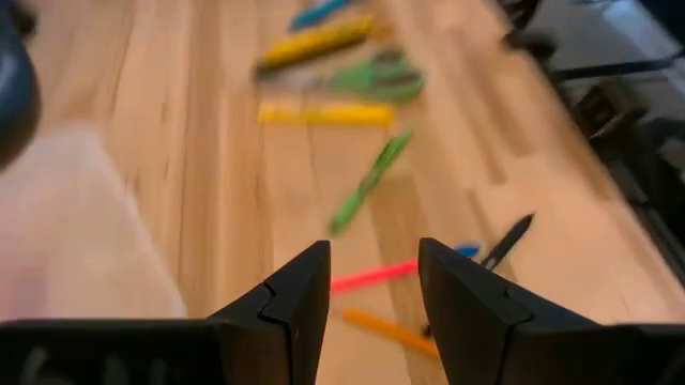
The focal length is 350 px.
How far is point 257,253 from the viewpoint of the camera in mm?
284

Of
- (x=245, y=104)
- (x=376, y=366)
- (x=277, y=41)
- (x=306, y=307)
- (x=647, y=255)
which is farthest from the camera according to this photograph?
(x=277, y=41)

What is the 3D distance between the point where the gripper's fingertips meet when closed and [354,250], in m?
0.180

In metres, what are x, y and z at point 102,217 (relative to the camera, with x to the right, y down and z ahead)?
(-0.209, 0.018, 0.295)

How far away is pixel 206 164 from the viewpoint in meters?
0.329

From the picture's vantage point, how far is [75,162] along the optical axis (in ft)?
1.054

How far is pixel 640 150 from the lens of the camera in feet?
1.037

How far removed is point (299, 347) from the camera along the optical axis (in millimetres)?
65

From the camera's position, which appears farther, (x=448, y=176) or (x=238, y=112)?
(x=238, y=112)

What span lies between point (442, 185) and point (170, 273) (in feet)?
0.802

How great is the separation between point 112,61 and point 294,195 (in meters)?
0.287

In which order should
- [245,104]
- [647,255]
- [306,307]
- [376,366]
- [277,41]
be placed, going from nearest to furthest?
[306,307]
[376,366]
[647,255]
[245,104]
[277,41]

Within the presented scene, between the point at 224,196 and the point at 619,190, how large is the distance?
0.368 metres

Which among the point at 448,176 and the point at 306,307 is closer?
the point at 306,307

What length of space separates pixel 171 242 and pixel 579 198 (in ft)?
1.197

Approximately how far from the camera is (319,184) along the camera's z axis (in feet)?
1.049

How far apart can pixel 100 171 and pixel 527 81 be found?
1.501ft

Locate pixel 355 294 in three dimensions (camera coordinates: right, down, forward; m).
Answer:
(0.008, 0.076, 0.269)

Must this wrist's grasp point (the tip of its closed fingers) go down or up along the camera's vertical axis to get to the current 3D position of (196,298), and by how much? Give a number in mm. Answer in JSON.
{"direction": "down", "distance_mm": 60}

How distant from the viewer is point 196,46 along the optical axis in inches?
16.38

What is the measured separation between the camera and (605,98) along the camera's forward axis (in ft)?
1.049

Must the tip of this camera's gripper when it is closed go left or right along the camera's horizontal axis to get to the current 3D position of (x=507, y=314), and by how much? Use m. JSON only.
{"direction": "right", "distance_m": 0.019}

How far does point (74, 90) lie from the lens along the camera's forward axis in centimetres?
37.5

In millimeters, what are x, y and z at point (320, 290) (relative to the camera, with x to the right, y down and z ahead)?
(-6, 23, 86)

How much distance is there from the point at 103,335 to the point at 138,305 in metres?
0.268

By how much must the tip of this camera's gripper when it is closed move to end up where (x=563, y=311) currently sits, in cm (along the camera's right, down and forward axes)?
(3.0, 0.2, -4.7)
